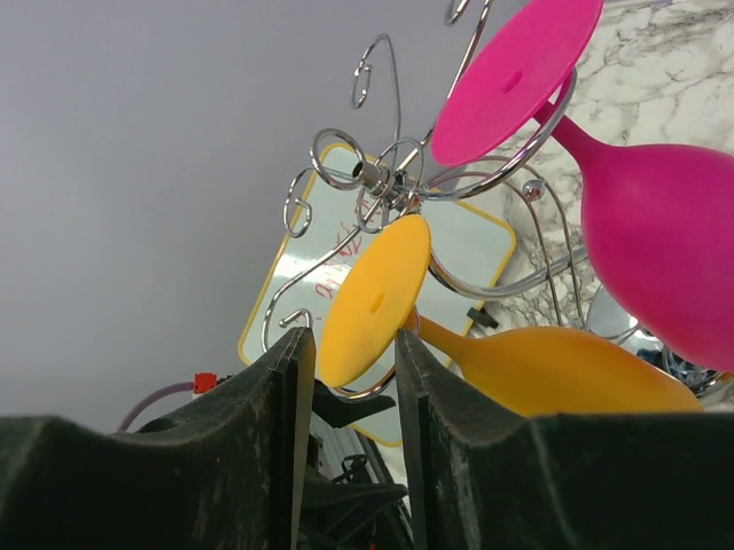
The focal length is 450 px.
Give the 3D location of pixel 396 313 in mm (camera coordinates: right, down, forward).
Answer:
(9, 12, 158)

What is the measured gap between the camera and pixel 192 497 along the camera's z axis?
5.4cm

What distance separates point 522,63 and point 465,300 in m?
0.455

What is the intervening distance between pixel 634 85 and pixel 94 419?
0.948m

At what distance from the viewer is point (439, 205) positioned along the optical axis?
1.892 ft

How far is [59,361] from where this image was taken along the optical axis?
0.704m

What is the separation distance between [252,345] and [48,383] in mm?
354

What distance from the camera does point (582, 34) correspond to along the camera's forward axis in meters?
0.124

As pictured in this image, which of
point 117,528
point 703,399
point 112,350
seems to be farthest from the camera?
point 112,350

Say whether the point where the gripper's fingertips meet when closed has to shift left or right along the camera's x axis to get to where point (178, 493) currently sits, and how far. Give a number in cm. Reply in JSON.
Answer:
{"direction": "left", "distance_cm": 1.7}

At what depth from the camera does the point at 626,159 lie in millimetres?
183

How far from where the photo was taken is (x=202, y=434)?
0.204 ft

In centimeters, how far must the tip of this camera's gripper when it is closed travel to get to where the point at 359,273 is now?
6.6

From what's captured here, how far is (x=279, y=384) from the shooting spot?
9.8 centimetres

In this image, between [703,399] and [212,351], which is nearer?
[703,399]

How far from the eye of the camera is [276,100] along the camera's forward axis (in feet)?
2.157

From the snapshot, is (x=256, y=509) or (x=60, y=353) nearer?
(x=256, y=509)

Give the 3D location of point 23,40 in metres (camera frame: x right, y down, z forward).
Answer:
(-0.415, -0.285, 0.532)

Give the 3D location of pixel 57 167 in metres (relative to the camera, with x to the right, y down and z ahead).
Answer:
(-0.420, -0.148, 0.597)

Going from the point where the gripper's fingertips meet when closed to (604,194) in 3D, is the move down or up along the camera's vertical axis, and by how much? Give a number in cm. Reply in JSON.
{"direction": "up", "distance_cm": 5.4}

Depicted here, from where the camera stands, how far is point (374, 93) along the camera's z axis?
27.61 inches

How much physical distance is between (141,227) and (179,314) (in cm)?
15.8

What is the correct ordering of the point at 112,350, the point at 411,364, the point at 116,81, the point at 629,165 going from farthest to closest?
the point at 112,350 > the point at 116,81 > the point at 629,165 > the point at 411,364

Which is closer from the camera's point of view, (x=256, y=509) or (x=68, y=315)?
(x=256, y=509)

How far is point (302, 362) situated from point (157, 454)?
0.082 metres

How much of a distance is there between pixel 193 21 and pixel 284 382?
0.637 meters

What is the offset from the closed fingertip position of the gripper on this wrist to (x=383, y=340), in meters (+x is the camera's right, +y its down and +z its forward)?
(0.010, 0.002, 0.007)
